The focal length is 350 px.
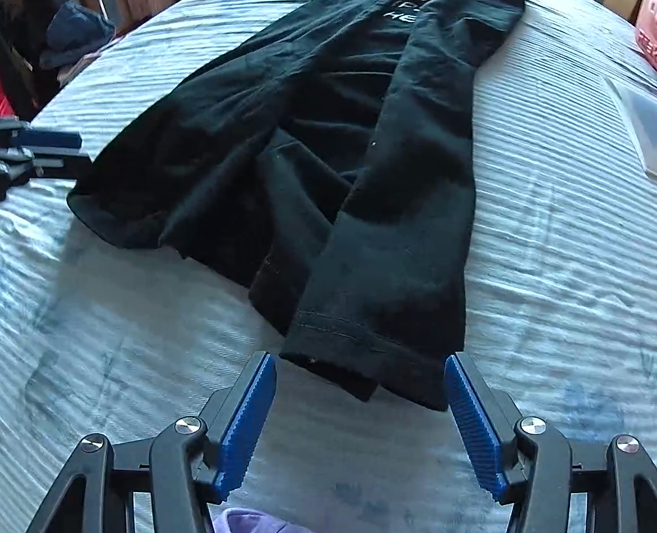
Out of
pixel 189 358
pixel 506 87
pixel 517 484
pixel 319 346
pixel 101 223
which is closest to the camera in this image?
pixel 517 484

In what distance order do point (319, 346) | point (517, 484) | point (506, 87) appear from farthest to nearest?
point (506, 87) > point (319, 346) > point (517, 484)

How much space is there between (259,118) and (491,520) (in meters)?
0.241

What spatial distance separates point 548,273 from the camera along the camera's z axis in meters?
0.163

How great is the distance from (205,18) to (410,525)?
49.2 cm

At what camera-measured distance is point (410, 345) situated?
12.5 centimetres

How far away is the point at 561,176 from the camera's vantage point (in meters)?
0.194

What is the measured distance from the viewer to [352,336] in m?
0.124

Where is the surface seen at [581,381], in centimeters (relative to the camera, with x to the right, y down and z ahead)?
(12.7, 5.9, 13.5)

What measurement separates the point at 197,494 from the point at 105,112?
0.312 meters

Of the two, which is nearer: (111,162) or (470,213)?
(470,213)

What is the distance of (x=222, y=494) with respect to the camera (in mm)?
63

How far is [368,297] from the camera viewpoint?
130 millimetres

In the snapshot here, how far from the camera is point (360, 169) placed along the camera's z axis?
6.51 inches

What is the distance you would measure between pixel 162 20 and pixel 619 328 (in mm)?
572

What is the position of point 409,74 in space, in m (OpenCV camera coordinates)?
(0.051, -0.126, 0.199)

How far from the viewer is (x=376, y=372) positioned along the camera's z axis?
12.1 centimetres

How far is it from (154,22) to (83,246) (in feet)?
1.202

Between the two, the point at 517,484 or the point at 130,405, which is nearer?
the point at 517,484

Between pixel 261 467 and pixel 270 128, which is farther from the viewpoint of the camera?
pixel 270 128

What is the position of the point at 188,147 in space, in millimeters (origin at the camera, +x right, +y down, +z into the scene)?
(-86, -71, 190)

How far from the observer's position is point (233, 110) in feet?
0.638

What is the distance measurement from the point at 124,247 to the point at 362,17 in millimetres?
285
